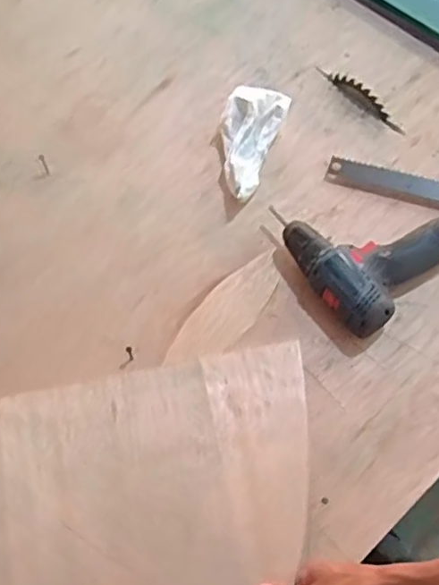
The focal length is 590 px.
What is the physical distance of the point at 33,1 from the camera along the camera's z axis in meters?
1.04

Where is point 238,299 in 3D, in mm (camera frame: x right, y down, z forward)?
(23, 15, 752)

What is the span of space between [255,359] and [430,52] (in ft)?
1.83

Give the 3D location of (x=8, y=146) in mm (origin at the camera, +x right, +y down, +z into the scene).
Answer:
(-278, -177, 872)

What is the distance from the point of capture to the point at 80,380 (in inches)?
26.83

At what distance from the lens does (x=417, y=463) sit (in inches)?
25.48

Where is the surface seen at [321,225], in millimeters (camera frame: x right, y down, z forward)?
(130, -74, 807)

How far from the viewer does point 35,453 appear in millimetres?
619

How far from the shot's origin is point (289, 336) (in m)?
0.72

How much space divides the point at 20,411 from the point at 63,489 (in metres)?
0.10

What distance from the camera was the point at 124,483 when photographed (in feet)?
1.98

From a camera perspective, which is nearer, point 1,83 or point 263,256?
point 263,256

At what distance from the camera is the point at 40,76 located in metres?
0.94

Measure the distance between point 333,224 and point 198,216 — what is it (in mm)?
173

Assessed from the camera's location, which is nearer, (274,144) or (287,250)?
(287,250)

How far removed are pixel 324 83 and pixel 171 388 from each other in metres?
0.51

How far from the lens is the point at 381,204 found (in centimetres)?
82.3

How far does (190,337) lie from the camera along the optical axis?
0.72 metres

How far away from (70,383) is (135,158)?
0.34 metres

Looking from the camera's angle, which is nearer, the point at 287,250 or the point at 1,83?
the point at 287,250

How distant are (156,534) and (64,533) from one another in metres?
0.09
